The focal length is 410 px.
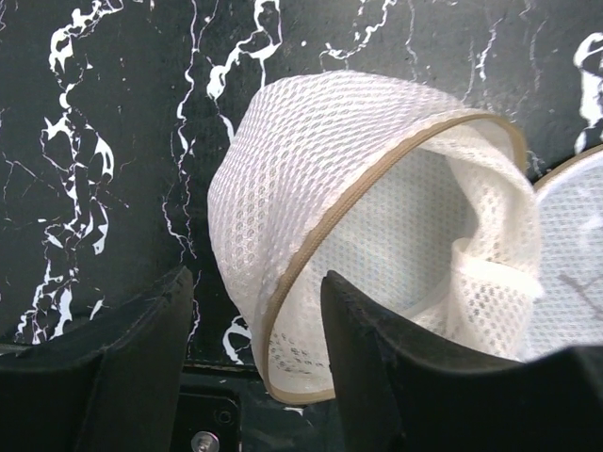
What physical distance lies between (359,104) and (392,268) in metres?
0.132

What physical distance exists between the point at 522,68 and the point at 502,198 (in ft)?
0.344

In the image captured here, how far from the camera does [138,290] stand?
26.9 cm

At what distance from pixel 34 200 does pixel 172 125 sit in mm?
111

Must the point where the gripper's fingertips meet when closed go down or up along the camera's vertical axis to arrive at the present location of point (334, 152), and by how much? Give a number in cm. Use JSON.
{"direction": "up", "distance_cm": 4.4}

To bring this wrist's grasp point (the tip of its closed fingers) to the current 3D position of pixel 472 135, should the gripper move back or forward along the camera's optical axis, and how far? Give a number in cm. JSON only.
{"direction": "forward", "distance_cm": 3.0}

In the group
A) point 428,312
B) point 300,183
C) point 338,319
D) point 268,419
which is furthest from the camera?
point 268,419

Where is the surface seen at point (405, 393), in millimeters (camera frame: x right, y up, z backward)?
(16, -26, -65)

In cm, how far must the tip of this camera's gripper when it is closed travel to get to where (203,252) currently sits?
12.5

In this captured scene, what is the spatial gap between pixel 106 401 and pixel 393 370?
4.9cm

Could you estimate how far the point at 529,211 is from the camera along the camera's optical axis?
18.9 centimetres

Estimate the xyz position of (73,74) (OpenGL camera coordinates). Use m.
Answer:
(-0.148, 0.099, -0.251)

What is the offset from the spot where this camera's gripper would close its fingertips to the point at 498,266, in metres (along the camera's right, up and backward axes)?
(0.110, 0.000, -0.054)

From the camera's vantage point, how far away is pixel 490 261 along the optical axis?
0.202m

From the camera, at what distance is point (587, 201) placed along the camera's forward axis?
0.834 ft

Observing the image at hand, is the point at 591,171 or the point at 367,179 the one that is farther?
the point at 591,171

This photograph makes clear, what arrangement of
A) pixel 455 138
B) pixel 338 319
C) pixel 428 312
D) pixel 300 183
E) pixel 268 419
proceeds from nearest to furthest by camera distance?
pixel 338 319 → pixel 300 183 → pixel 455 138 → pixel 428 312 → pixel 268 419

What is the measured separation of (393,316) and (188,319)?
0.241ft

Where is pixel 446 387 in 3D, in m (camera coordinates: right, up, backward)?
(0.018, -0.020, -0.051)

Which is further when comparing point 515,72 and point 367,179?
point 515,72

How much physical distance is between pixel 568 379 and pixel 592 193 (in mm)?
263

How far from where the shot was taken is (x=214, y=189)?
0.585ft

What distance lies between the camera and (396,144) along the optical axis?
133 millimetres

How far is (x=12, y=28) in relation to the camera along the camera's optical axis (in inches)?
9.77

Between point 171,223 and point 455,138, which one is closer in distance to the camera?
point 455,138

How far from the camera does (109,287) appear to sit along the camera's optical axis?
0.880 feet

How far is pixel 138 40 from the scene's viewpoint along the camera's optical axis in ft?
0.814
